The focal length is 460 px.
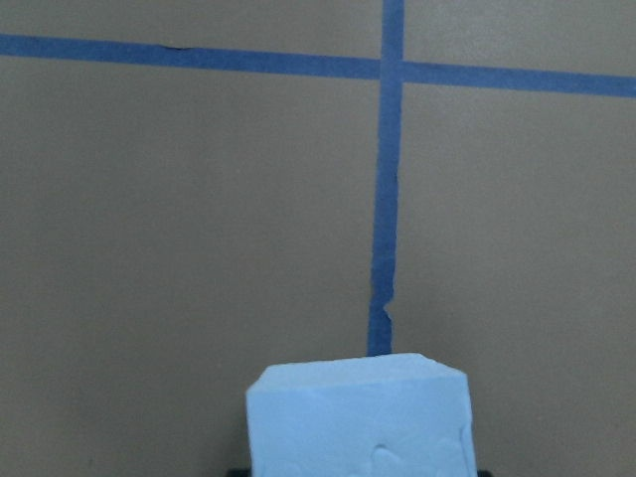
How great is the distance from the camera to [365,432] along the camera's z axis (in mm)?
120

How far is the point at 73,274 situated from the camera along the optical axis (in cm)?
18.5

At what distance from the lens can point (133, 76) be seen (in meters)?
0.199

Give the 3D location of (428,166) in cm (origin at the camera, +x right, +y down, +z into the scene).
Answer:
(4.7, -3.0, 19.6)

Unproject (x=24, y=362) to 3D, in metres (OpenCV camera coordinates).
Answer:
(-0.116, 0.049, 0.180)

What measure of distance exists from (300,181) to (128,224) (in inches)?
2.88

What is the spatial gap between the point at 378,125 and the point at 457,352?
100 millimetres

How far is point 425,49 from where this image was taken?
0.204m

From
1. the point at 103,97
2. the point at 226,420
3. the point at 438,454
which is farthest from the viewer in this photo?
the point at 103,97

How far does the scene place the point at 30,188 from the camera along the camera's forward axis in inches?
7.50

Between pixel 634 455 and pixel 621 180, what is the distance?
11.2 centimetres

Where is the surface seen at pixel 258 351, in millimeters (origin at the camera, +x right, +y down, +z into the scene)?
(-24, 45, 182)

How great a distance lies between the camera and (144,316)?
0.183 metres

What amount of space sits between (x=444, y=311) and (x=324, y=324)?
4.9 centimetres

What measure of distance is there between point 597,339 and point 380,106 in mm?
131

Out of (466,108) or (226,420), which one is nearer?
(226,420)

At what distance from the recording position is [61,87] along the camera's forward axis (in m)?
0.198

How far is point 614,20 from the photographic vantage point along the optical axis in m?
0.209

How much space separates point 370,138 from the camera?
0.197 metres

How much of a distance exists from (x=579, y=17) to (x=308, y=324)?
18.5 cm

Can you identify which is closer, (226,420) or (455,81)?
(226,420)

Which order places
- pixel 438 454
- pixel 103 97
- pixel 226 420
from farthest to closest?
pixel 103 97 → pixel 226 420 → pixel 438 454

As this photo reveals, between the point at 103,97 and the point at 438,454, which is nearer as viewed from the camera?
the point at 438,454
